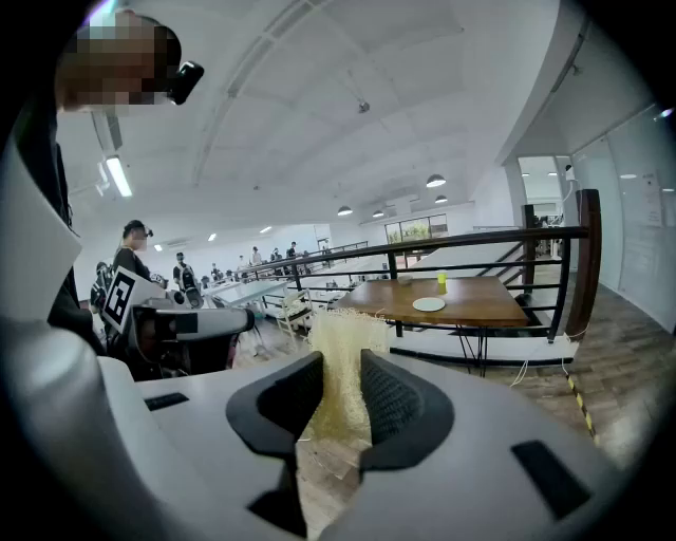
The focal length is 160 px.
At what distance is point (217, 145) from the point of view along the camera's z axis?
218.1 cm

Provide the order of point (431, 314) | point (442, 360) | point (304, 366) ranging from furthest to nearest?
point (442, 360), point (431, 314), point (304, 366)

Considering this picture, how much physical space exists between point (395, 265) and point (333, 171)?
4.403 metres

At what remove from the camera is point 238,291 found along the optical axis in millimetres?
2133

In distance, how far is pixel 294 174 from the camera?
415.1 cm

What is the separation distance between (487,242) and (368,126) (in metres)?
3.735

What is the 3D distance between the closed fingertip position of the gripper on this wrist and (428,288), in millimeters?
1040

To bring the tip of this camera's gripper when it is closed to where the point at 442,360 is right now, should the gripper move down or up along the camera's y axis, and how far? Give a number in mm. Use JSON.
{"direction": "down", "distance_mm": 768}

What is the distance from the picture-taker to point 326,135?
9.899 feet

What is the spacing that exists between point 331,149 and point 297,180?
145.7 cm

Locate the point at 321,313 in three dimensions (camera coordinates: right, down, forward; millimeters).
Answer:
(-14, 31, 119)

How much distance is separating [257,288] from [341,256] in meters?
1.314

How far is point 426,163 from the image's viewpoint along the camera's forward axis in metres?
3.919

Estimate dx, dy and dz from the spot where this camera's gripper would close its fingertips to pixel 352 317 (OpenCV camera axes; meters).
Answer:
(0.016, -0.018, 0.014)

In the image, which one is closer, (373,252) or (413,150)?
(373,252)

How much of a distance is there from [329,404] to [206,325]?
0.458 ft

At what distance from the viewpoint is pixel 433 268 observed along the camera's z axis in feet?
4.051

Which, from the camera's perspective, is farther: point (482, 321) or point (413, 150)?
point (413, 150)

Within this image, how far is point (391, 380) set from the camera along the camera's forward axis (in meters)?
0.068

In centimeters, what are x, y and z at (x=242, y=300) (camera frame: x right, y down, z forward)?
(-120.0, 34.9, 175.9)

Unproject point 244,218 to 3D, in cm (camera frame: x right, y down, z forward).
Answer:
(-280.9, -157.8, 413.2)

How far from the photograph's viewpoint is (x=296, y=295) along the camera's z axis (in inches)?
70.37

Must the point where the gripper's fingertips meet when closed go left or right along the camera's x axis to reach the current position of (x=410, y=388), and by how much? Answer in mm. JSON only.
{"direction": "right", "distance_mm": 37}

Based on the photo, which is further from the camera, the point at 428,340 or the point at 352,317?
the point at 428,340

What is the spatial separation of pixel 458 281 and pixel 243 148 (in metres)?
4.278

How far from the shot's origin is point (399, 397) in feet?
0.197

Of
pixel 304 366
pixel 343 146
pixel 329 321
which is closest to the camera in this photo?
pixel 304 366
